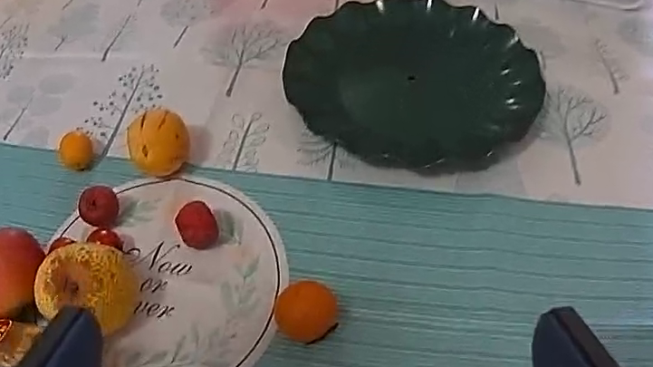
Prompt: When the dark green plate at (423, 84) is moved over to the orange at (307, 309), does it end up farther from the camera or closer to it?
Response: closer

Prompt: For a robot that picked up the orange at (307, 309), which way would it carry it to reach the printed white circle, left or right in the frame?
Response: left

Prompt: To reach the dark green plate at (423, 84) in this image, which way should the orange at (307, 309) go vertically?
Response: up

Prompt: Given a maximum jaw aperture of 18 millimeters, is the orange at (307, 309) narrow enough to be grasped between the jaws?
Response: no

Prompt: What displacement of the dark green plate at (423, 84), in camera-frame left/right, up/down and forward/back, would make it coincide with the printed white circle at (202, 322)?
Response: left by 175 millimeters, down by 177 millimeters, back by 139 millimeters

